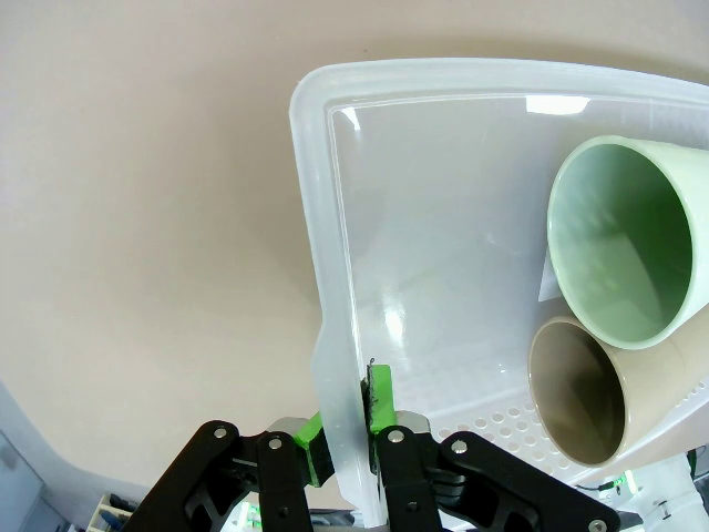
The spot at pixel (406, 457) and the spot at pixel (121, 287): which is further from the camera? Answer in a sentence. Between the spot at pixel (406, 457) and the spot at pixel (121, 287), the one lying at greater depth is the spot at pixel (121, 287).
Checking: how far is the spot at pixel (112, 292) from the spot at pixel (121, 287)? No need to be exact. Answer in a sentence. Measured in 3D, the distance from the spot at pixel (112, 292) to the spot at pixel (121, 287) is 1 centimetre.
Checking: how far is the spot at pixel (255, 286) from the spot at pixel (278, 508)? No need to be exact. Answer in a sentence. The segment joining the spot at pixel (255, 286) and the spot at pixel (278, 508) has a length of 18 centimetres.
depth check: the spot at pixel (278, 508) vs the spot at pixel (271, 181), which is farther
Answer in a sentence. Comparing the spot at pixel (278, 508) with the spot at pixel (271, 181), the object at greater depth is the spot at pixel (271, 181).
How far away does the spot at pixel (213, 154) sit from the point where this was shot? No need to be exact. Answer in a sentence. The spot at pixel (213, 154) sits 21 centimetres from the camera.
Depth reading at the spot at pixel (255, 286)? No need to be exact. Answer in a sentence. Looking through the camera, the spot at pixel (255, 286) is about 25 centimetres away.
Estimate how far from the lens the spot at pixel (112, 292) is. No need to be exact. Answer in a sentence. In camera coordinates, the spot at pixel (112, 292) has a depth of 26 centimetres.
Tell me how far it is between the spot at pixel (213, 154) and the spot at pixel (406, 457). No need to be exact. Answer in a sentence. The segment joining the spot at pixel (213, 154) and the spot at pixel (406, 457) has a length of 19 centimetres.
